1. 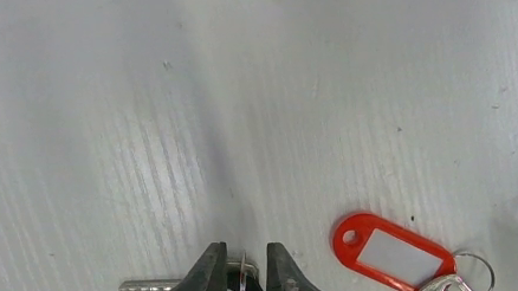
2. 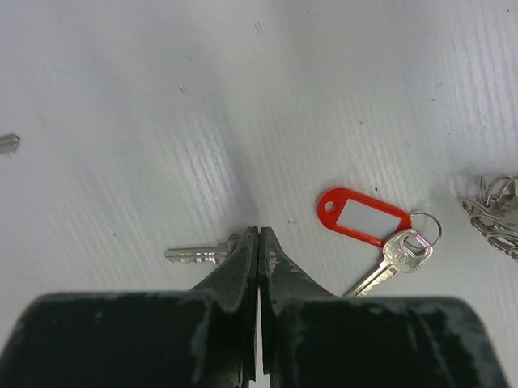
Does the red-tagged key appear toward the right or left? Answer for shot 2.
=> right
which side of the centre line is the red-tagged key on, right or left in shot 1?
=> right
